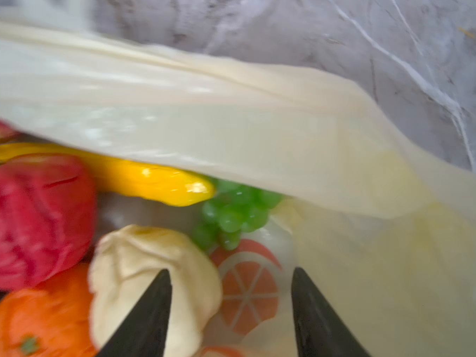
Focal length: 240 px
The horizontal and vertical correction to target the orange at (37,326) is 10.4 centimeters to the left and 4.8 centimeters down.
The fingertips would draw level with the orange at (37,326) after a forward move of 0.9 centimeters.
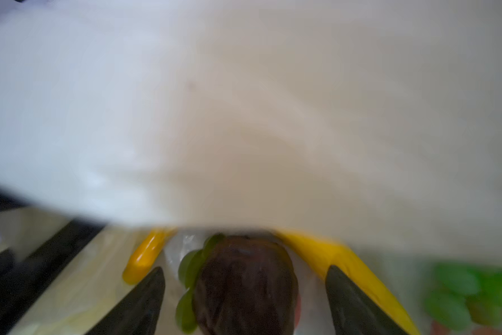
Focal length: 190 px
The horizontal and vertical correction to target the plastic bag at (326,118) is 6.7 centimeters to the right and 5.2 centimeters up.
The fingertips would draw level with the plastic bag at (326,118) after a forward move of 10.0 centimeters.
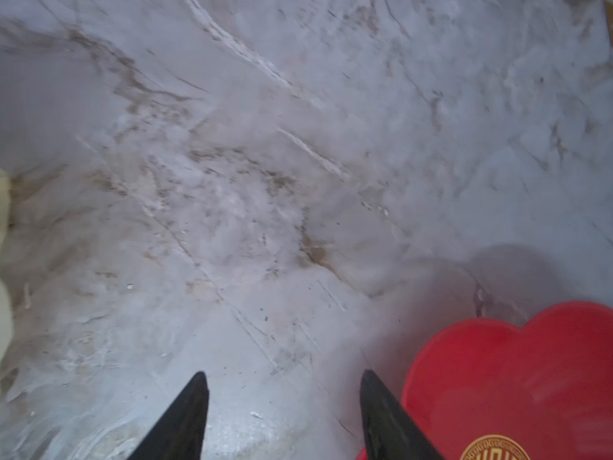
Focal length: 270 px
The horizontal and vertical correction to target the red plate at (548,396) is 19.3 centimeters to the right and 9.8 centimeters down.
The fingertips would draw level with the red plate at (548,396) after a forward move of 6.3 centimeters.
